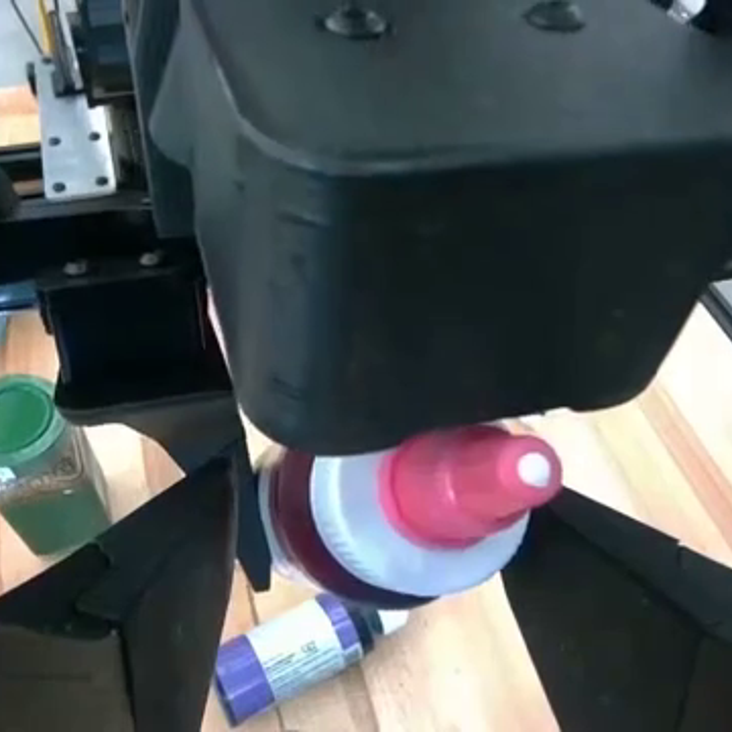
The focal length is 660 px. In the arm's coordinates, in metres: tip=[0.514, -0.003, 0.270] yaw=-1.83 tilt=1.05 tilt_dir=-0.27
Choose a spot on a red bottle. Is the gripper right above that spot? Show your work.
Red bottle: pixel (395, 521)
Spot straight below the gripper: (365, 487)
Gap right in the picture ≈ 0.002 m
Gap up in the picture ≈ -0.014 m
Picture right, in the arm's axes = (cos(yaw), sin(yaw)) = (cos(-1.83), sin(-1.83)) = (-0.256, -0.967)
Picture up, in the arm's axes = (-sin(yaw), cos(yaw)) = (0.967, -0.256)
Move = gap right × picture right + gap up × picture up = 0.002 × (-0.256, -0.967) + (-0.014) × (0.967, -0.256) = (-0.014, 0.002) m
New position = tip + move = (0.514, -0.003) + (-0.014, 0.002) = (0.500, -0.001) m
Distance to move = √((-0.014)² + 0.002²) = 0.014 m
Lined up (within 0.02 m)? 0.014 < 0.02, so yes
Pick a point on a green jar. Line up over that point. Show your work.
Green jar: pixel (25, 448)
Spot straight below the gripper: (365, 487)
Gap right in the picture ≈ -0.122 m
Gap up in the picture ≈ 0.093 m
Picture right, in the arm's axes = (cos(yaw), sin(yaw)) = (cos(-1.83), sin(-1.83)) = (-0.256, -0.967)
Picture up, in the arm's axes = (-sin(yaw), cos(yaw)) = (0.967, -0.256)
Move = gap right × picture right + gap up × picture up = -0.122 × (-0.256, -0.967) + 0.093 × (0.967, -0.256) = (0.121, 0.094) m
New position = tip + move = (0.514, -0.003) + (0.121, 0.094) = (0.635, 0.091) m
Distance to move = √(0.121² + 0.094²) = 0.153 m
Already lined up (within 0.02 m)? 0.153 ≥ 0.02, so no
